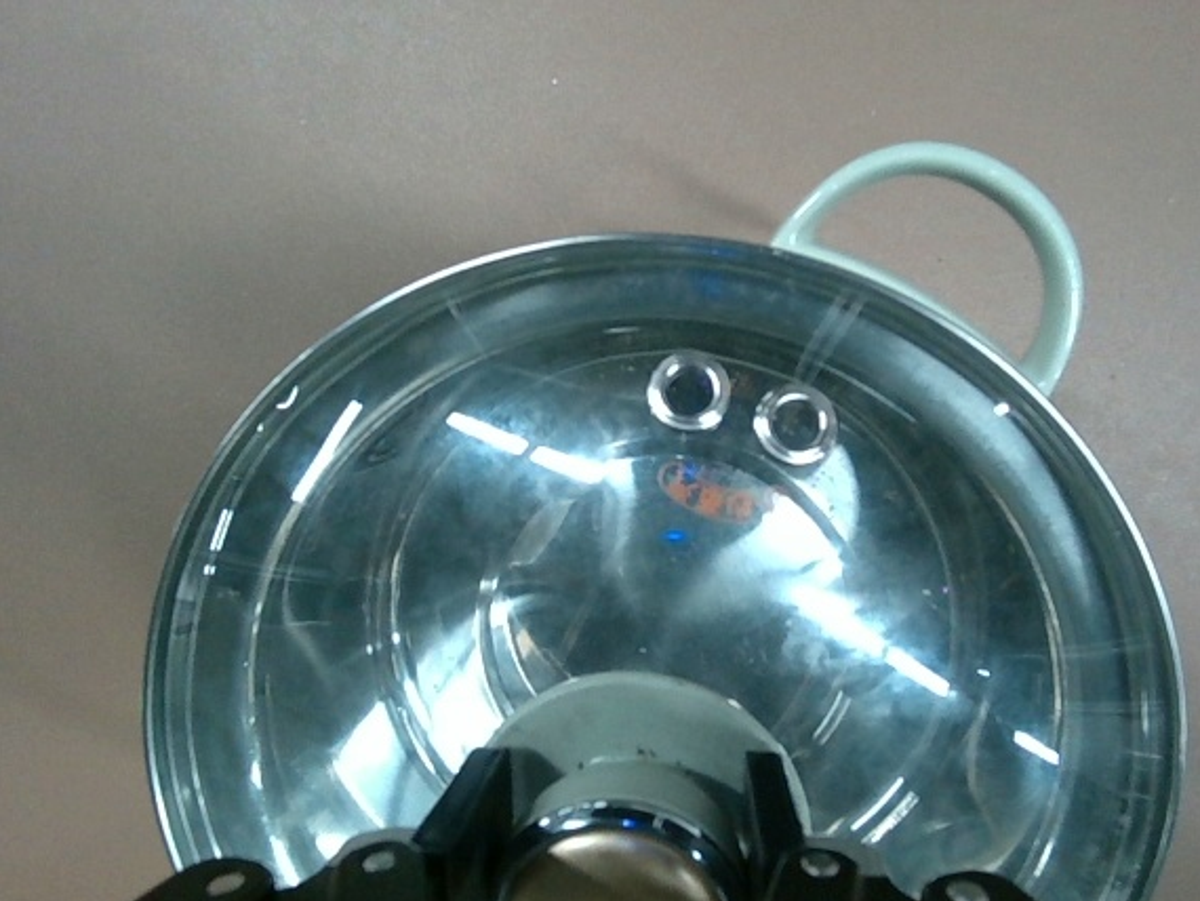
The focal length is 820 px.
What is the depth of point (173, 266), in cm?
30.7
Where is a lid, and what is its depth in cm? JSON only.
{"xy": [895, 577], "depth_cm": 20.7}
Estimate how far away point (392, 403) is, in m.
0.185
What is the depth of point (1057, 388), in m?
0.301
